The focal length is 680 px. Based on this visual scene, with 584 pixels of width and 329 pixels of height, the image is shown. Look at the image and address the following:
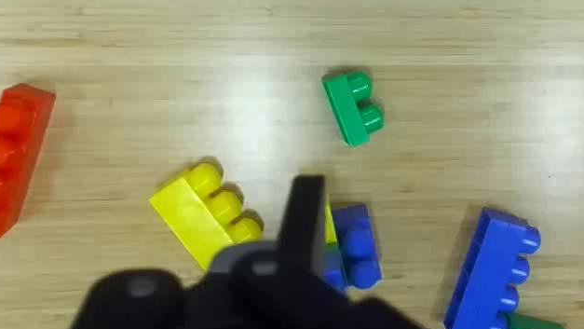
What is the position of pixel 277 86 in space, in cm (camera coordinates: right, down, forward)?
(-1.3, -7.1, 62.3)

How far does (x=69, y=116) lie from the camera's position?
637 millimetres

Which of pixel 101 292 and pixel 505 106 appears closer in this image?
pixel 101 292

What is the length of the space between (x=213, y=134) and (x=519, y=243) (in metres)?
0.30

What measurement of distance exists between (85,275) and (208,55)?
0.784 feet

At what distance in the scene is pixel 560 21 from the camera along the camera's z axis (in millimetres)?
598

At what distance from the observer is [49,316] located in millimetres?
693

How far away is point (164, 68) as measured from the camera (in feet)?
2.04

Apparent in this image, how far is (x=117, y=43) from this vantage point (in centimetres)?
61.7

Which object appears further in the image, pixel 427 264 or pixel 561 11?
pixel 427 264

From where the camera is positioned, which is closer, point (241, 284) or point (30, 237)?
point (241, 284)

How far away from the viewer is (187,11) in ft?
1.99

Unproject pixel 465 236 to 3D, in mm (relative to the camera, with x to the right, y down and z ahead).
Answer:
(171, 71, 663)

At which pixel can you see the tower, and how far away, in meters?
[354, 245], 0.611 meters

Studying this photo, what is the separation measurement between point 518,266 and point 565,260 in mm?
66

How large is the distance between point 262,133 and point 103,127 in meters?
0.14

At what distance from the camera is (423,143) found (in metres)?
0.64

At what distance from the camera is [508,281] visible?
2.093 ft
